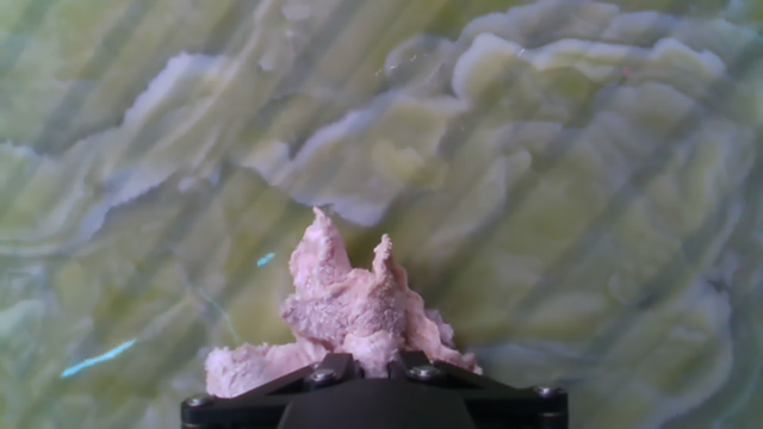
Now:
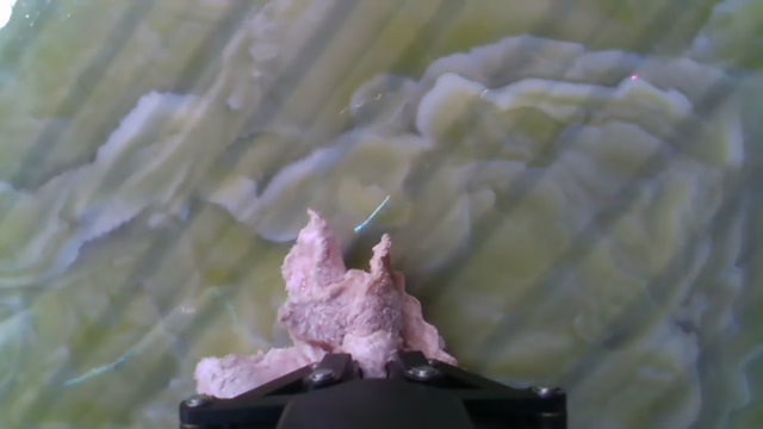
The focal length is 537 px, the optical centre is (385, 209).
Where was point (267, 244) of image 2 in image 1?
[301, 208]
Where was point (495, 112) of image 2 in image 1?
[532, 72]
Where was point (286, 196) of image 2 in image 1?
[319, 159]
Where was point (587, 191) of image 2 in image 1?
[622, 152]
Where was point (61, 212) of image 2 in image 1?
[86, 177]
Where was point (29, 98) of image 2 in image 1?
[52, 59]
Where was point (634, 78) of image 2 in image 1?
[669, 38]
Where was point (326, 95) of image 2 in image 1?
[360, 57]
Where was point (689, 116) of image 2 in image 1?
[722, 76]
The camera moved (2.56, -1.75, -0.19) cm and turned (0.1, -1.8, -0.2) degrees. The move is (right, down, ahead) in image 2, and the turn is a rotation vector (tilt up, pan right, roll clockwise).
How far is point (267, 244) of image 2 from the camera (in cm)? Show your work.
Match in image 1: (301, 208)
Lens distortion: small
Without the rotation = (301, 208) rotated by (-0.1, 1.8, 0.2) degrees = (318, 209)
Parallax in x = 318 − 267 = 51 px
Pixels from centre = 318 − 385 = -67 px
Depth = (focal length × move right − pixels from centre × move ahead) ÷ parallax = (537 × 2.56 − (-67) × (-0.19)) ÷ 51 = (1374.72 − 12.73) ÷ 51 = 1361.99 ÷ 51 = 26.7 cm
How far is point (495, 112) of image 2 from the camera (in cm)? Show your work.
Match in image 1: (532, 72)
Lens distortion: small
Without the rotation = (532, 72) rotated by (-0.1, 1.8, 0.2) degrees = (551, 72)
Parallax in x = 551 − 495 = 56 px
Pixels from centre = 551 − 385 = 166 px
Depth = (focal length × move right − pixels from centre × move ahead) ÷ parallax = (537 × 2.56 − 166 × (-0.19)) ÷ 56 = (1374.72 − (-31.54)) ÷ 56 = 1406.26 ÷ 56 = 25.1 cm
